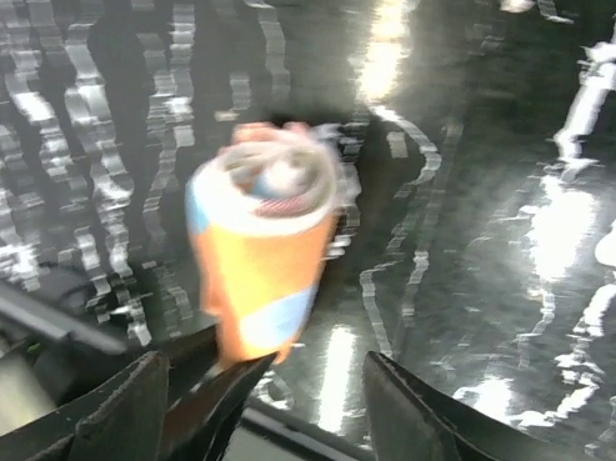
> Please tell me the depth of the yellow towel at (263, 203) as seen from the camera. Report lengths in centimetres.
19.5 centimeters.
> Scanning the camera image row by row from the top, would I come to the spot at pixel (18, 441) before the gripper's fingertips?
No.
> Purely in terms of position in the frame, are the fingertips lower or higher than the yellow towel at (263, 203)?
Lower.
